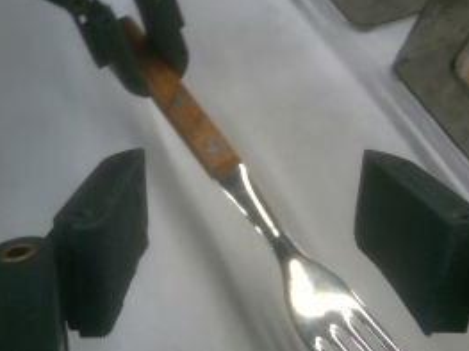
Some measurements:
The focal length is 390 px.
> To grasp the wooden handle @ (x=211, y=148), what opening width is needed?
1.3 centimetres
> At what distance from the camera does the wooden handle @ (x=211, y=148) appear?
14.7 centimetres
